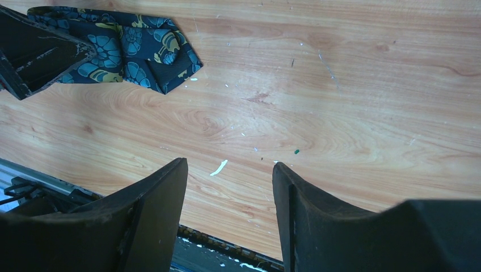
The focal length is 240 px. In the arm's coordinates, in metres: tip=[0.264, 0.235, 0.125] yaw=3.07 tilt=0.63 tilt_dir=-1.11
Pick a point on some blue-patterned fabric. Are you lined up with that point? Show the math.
Blue-patterned fabric: at (147, 58)
Going straight down, the gripper lands at: (271, 117)
Error right in the picture ≈ -0.133 m
Error up in the picture ≈ 0.058 m
Picture right, in the arm's axes = (cos(yaw), sin(yaw)) = (cos(3.07), sin(3.07)) = (-0.997, 0.072)
Picture up, in the arm's axes = (-sin(yaw), cos(yaw)) = (-0.072, -0.997)
Move = error right × picture right + error up × picture up = -0.133 × (-0.997, 0.072) + 0.058 × (-0.072, -0.997) = (0.128, -0.067) m
New position = tip + move = (0.264, 0.235) + (0.128, -0.067) = (0.392, 0.168) m
Length of the move = √(0.128² + (-0.067)²) = 0.144 m
Lined up (within 0.02 m)? 0.144 ≥ 0.02, so no
